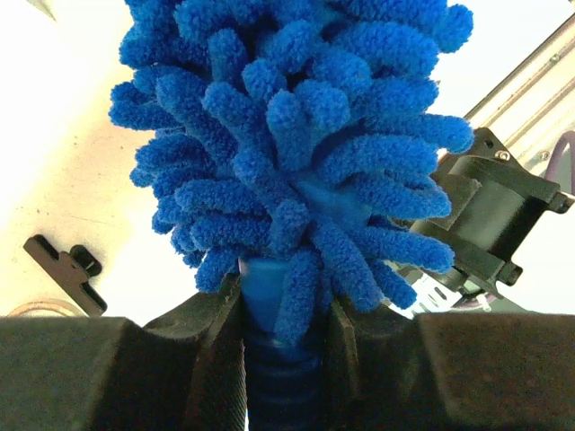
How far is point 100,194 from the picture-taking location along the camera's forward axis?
0.340m

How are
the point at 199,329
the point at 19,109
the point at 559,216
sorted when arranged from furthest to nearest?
the point at 19,109, the point at 559,216, the point at 199,329

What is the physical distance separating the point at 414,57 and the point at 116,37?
1.093ft

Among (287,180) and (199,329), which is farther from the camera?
(287,180)

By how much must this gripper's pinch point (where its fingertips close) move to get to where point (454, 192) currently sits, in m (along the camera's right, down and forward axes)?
(0.108, -0.032, 0.076)

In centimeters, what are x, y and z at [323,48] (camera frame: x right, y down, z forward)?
(0.9, -4.0, 8.5)

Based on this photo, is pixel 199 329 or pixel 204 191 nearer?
pixel 199 329

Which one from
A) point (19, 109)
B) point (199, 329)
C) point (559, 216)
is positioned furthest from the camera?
point (19, 109)

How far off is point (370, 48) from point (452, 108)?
0.299 meters

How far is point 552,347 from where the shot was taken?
0.032m

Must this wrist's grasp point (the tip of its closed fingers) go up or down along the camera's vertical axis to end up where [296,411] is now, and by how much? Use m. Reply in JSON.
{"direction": "down", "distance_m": 0.040}

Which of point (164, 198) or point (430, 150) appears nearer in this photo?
point (430, 150)

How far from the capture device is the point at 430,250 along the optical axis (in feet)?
0.327

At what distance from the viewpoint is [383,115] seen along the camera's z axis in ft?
0.299

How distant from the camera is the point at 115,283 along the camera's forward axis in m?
0.349

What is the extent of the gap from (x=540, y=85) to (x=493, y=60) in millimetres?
53

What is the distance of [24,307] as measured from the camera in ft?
1.113

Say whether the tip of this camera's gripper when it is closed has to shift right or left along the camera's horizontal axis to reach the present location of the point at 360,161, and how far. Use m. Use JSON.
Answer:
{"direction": "right", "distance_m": 0.021}

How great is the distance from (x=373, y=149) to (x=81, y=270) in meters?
0.326

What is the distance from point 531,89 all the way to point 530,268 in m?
0.237

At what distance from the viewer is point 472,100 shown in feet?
1.114

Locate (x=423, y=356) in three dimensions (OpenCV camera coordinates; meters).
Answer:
(0.016, 0.016, 0.040)

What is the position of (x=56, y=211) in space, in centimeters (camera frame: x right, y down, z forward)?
(-22.6, -0.4, 34.1)

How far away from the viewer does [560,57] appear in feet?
1.107

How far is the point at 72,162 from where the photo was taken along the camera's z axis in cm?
33.6

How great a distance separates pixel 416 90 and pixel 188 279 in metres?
0.309

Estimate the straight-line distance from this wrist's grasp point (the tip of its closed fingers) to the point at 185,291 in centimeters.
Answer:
23.3
